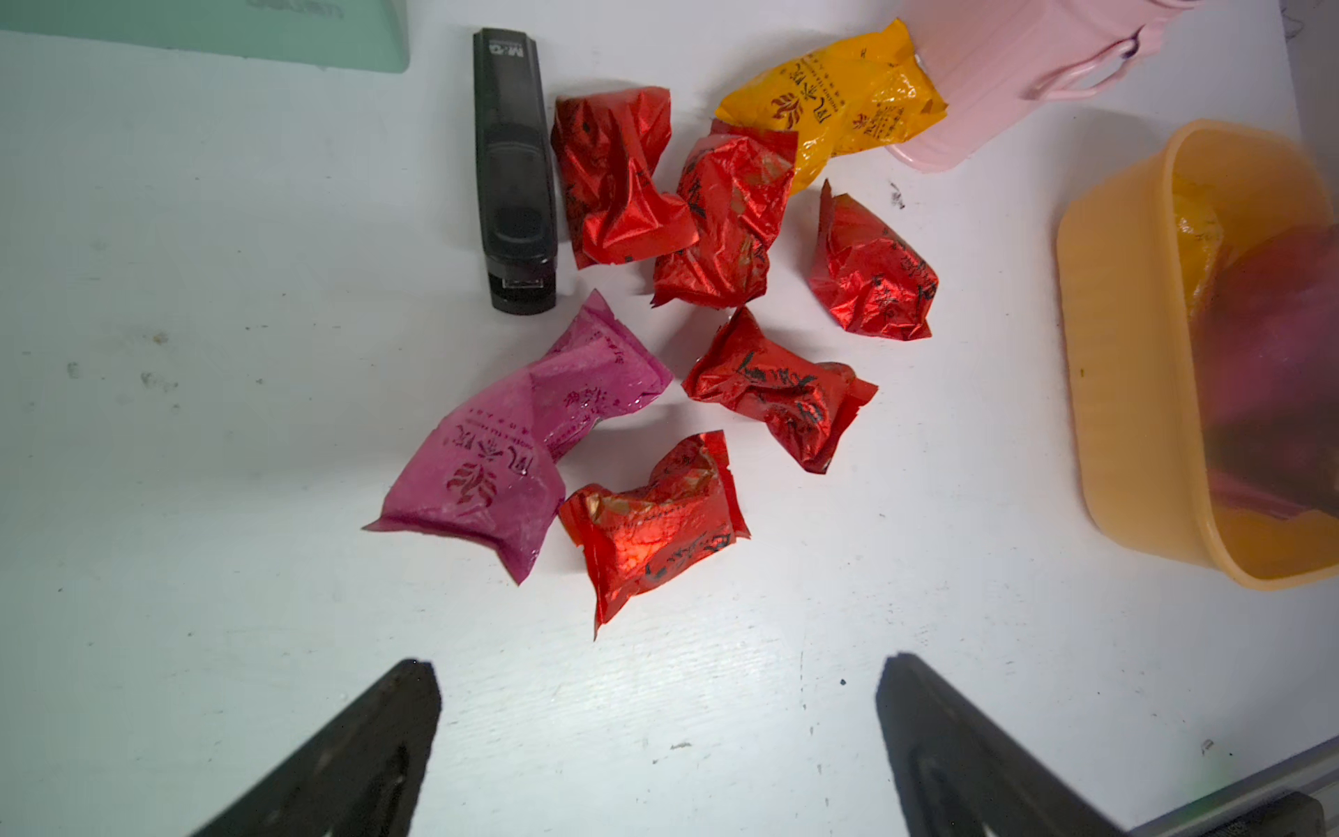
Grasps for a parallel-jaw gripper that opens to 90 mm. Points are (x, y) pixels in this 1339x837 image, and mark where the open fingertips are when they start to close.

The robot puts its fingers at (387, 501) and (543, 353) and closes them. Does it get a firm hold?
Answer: No

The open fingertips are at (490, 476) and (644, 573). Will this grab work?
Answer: No

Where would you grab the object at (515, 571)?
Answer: [[491, 573], [607, 456]]

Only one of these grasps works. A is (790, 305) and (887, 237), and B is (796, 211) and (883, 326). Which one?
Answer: A

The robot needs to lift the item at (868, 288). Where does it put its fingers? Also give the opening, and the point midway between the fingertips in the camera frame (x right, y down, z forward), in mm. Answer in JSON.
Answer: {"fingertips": [[808, 308], [844, 184]], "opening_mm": 71, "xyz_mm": [87, -84, 250]}

